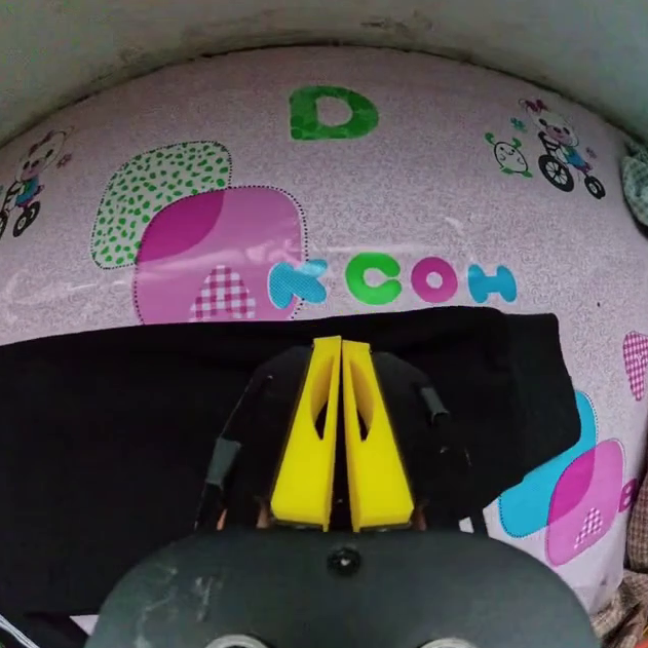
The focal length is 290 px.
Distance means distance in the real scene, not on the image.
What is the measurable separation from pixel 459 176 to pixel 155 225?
259 millimetres

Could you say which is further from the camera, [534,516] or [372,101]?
[372,101]

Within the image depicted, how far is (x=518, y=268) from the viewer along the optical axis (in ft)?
0.679

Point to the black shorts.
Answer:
[76,450]

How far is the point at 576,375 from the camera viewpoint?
19.1cm

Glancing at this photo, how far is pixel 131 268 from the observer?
187mm

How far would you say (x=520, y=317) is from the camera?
196mm

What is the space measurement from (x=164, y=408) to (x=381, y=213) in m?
0.206

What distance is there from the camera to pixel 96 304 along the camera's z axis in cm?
18.0

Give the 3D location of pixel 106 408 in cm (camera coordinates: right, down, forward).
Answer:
(-15.1, 5.6, 16.1)

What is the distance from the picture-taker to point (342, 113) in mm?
228

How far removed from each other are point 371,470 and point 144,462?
0.553 feet

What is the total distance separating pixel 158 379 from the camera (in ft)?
0.557

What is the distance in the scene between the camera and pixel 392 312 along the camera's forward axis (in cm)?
19.2

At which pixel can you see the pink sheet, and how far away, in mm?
(425,183), 217 mm

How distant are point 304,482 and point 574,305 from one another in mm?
283

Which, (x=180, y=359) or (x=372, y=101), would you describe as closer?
(x=180, y=359)

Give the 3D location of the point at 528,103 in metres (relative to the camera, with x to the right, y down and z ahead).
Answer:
(0.270, -0.306, 0.259)
